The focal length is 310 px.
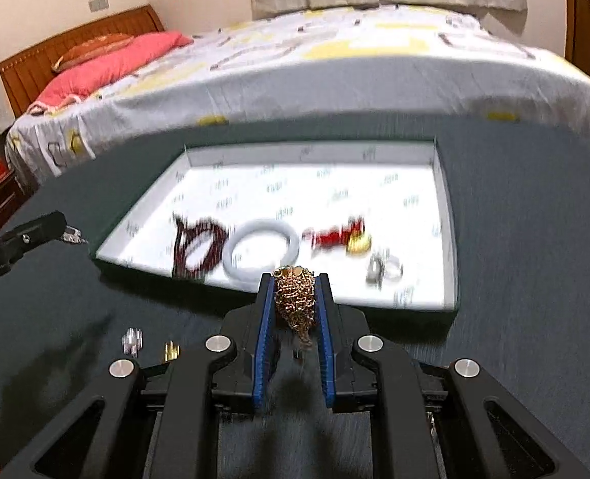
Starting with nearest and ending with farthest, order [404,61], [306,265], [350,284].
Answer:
[350,284], [306,265], [404,61]

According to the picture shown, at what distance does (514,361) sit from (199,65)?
3.056 ft

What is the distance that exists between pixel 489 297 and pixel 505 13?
196.9 centimetres

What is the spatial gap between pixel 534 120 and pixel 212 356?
60.9 cm

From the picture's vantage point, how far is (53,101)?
0.960m

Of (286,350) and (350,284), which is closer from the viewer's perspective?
(286,350)

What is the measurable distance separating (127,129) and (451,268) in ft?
2.618

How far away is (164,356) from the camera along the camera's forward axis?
0.217 metres

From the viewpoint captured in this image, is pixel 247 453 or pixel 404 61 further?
pixel 404 61

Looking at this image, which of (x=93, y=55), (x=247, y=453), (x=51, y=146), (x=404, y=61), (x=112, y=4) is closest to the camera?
(x=247, y=453)

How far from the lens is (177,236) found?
11.55 inches

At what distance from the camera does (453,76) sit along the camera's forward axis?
1.400 ft

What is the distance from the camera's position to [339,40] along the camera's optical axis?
2.069ft

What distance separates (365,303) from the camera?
0.182 metres

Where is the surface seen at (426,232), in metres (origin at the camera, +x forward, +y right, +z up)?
(0.257, 0.115, 0.004)

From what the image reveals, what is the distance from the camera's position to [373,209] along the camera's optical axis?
291mm

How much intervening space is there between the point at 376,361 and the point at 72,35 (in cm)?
206.3

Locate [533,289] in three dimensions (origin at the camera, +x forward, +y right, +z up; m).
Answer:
(0.192, 0.186, -0.045)

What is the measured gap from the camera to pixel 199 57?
90.4 cm

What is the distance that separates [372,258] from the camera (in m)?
0.241

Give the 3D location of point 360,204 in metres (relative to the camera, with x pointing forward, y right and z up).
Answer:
(0.300, 0.063, 0.034)

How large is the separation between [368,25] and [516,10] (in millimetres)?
1269

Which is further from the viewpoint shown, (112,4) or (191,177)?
(112,4)
